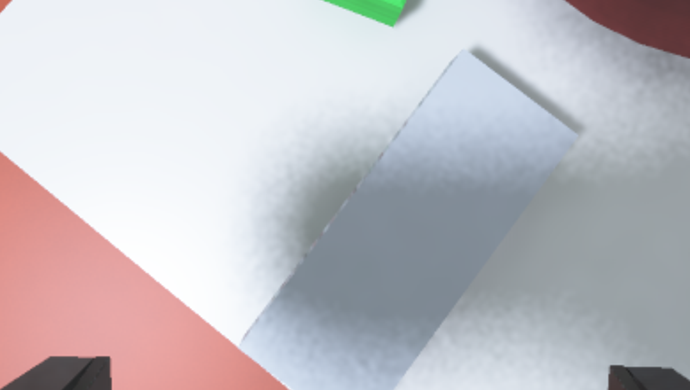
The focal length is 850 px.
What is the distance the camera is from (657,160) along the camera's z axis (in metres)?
0.258

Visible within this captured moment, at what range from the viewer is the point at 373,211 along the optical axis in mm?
230

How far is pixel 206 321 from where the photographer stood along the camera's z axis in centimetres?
25.1

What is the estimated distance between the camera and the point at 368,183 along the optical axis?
0.754 ft

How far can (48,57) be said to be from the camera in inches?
9.82

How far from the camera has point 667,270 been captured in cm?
25.8

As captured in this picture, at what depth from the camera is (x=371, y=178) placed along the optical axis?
0.755ft
